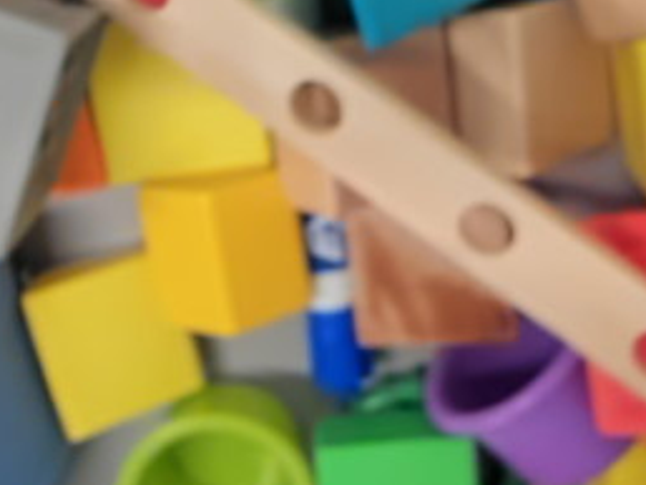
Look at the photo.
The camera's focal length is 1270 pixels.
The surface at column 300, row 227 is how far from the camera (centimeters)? Close to 35.3 cm.
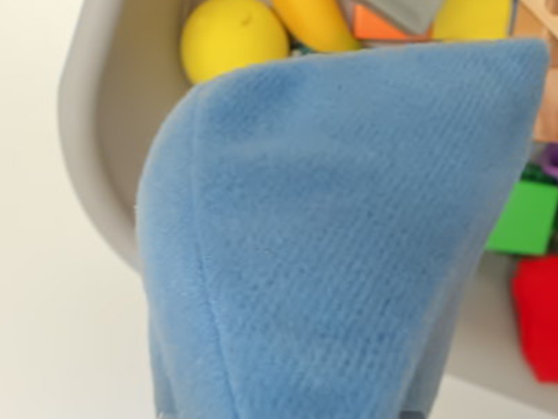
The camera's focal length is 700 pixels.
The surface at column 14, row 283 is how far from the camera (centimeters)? Close to 49.1 cm.
